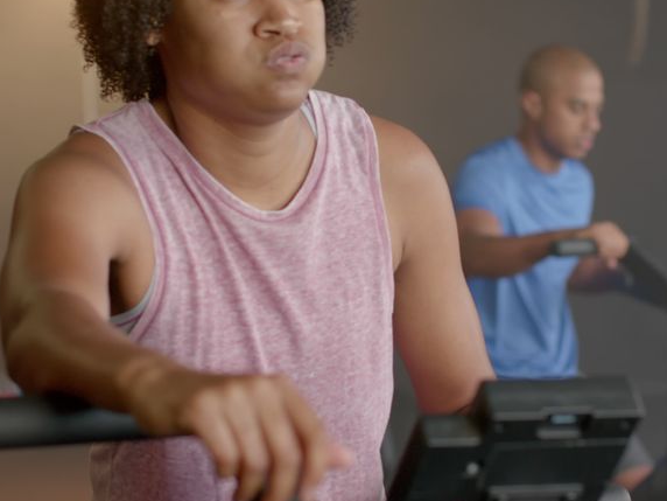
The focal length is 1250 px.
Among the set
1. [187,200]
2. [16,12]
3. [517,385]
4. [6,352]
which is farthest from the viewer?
[16,12]

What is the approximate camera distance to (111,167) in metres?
1.00

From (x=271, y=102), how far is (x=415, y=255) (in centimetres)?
21

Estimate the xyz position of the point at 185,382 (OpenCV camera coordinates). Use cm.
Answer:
(-7, 7, 63)

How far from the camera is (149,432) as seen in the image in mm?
658

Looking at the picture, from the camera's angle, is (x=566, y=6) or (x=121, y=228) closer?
(x=121, y=228)

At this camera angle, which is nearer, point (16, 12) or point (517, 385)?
point (517, 385)

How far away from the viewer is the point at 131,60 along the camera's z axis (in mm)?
1166

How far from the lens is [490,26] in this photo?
15.6 ft

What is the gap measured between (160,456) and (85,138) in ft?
0.91

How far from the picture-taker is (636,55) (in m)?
5.13

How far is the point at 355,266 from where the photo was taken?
3.50 ft

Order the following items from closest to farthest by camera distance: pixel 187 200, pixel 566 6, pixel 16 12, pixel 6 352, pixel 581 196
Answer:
pixel 6 352
pixel 187 200
pixel 581 196
pixel 16 12
pixel 566 6

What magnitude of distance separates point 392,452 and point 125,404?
166 cm

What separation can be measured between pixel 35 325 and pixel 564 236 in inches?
54.0

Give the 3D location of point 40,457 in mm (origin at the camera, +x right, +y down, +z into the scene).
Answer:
(-924, 651, 3967)

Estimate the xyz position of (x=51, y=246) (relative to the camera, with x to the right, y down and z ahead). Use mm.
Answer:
(-208, -3, 928)

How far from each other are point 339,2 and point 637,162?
4.37 m

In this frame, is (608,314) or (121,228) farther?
(608,314)

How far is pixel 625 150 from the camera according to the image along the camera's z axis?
17.6ft

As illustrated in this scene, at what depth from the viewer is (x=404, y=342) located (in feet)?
3.80

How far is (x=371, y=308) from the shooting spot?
107 centimetres

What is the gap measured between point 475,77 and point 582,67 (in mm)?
1840
